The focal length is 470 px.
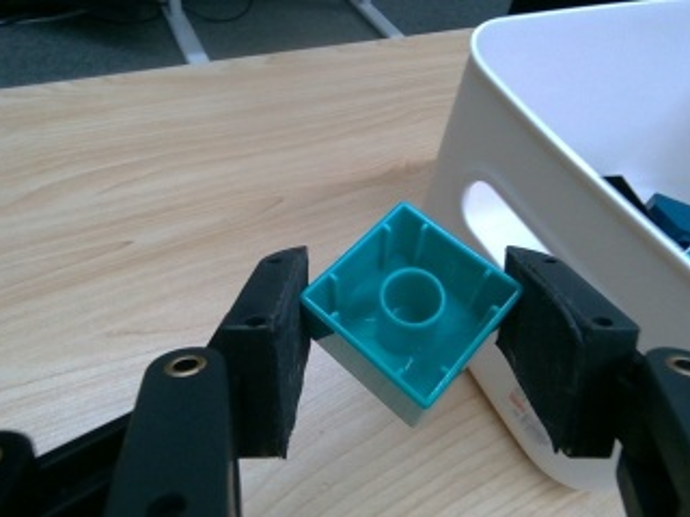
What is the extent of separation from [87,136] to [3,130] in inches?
2.10

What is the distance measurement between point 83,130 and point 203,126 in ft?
0.27

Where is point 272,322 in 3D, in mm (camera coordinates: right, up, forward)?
(-11, -10, 74)

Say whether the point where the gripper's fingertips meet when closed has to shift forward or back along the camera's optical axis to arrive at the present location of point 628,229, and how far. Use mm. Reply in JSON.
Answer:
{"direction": "forward", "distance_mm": 18}

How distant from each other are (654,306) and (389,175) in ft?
0.78

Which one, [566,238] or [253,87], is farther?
[253,87]

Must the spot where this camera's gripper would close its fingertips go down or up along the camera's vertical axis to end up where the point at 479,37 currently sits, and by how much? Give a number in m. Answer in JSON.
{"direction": "up", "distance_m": 0.095}

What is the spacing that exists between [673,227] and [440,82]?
9.35 inches

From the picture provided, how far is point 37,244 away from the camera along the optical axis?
273 mm

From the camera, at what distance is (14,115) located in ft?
1.10

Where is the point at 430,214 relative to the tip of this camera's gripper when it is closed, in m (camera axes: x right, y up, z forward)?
(0.030, 0.030, 0.123)

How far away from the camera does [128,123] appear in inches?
13.62

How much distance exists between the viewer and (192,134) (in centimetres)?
34.8

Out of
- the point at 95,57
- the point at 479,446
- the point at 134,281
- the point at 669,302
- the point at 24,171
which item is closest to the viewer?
the point at 669,302

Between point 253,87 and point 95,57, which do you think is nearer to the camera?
point 253,87

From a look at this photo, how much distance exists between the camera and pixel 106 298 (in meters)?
0.26

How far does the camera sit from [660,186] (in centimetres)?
34.9

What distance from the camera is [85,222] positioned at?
28.7 cm

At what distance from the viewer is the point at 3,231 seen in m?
0.28

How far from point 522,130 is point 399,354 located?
0.338ft

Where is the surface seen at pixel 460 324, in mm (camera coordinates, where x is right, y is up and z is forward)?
(24, -13, 95)

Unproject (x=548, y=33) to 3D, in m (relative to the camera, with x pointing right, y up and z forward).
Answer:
(0.096, 0.106, 0.216)

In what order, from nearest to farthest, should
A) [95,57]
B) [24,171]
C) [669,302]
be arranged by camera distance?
[669,302], [24,171], [95,57]

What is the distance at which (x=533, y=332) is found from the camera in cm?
8.5

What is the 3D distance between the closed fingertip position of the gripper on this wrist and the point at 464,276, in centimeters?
2.2

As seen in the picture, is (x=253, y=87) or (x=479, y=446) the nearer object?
(x=479, y=446)

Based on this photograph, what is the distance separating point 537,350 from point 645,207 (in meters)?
0.29
